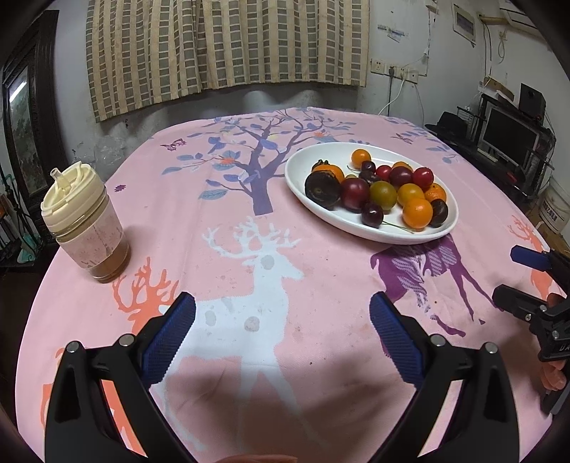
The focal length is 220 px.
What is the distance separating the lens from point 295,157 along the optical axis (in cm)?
31.8

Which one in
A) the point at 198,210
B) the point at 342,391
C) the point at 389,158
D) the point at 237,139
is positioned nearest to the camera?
the point at 342,391

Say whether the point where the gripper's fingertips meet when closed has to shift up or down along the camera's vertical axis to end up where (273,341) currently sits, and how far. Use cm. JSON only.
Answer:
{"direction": "down", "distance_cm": 4.8}

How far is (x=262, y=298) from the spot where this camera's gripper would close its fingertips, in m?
0.06

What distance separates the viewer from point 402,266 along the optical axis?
8.11 inches

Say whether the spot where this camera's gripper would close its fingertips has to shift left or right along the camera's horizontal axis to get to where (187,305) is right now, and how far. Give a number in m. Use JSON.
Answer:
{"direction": "left", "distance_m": 0.047}

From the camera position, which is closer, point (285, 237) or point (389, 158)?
point (285, 237)

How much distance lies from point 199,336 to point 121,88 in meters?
1.17

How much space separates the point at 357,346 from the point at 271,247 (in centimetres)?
13.0

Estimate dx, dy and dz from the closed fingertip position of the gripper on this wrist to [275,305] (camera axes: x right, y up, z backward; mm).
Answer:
(-6, -26, -51)

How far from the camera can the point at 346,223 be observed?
0.661 ft

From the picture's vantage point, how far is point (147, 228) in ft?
0.82

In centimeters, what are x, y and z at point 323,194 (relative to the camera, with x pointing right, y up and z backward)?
(4.7, 4.6, -24.4)

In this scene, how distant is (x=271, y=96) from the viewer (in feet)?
3.10

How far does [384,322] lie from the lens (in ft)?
0.29

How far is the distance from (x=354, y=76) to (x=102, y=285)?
1.16 metres

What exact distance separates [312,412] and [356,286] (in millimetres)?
120

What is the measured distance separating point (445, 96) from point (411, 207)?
146.0 cm

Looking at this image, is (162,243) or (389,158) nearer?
(162,243)

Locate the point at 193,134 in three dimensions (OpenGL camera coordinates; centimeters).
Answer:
(-23.6, 26.8, -50.7)

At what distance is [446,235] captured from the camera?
9.16 inches

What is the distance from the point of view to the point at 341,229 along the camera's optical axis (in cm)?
22.3

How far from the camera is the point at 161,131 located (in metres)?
0.56

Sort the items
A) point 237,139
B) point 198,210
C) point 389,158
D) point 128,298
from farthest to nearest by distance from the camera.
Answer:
point 237,139 → point 389,158 → point 198,210 → point 128,298

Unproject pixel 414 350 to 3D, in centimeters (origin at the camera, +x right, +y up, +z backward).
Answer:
(4.8, -4.2, -6.1)

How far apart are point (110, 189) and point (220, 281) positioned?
333mm

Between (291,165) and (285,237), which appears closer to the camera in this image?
(285,237)
